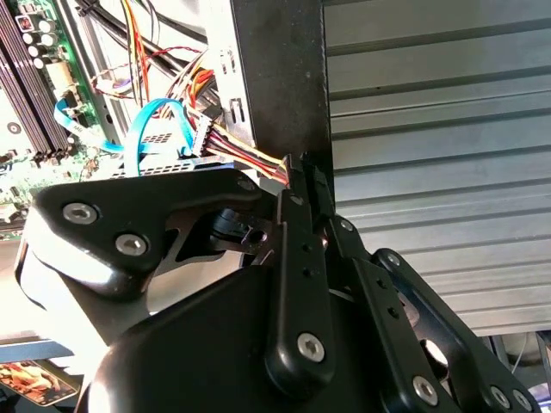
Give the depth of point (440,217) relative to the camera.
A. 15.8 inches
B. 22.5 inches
A.
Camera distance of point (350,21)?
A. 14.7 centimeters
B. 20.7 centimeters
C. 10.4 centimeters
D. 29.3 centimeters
D.
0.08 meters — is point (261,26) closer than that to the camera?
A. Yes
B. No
B.
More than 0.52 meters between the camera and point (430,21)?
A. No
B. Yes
A.
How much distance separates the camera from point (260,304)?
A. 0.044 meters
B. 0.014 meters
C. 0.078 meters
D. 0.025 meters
C.
